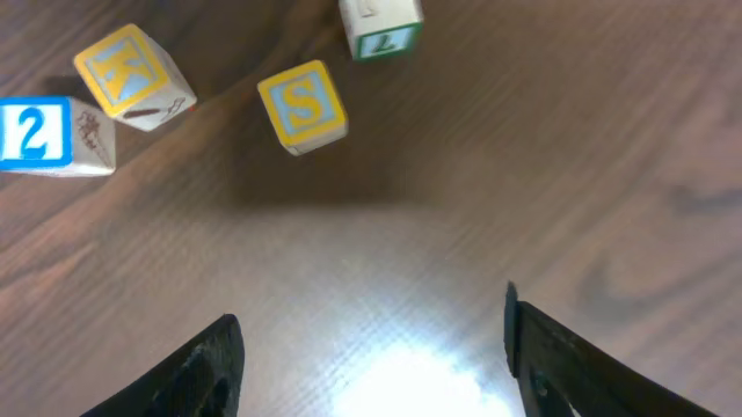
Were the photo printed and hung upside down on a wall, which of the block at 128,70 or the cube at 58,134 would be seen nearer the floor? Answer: the block
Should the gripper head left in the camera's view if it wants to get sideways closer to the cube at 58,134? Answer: yes
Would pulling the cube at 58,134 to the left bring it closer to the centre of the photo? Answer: no
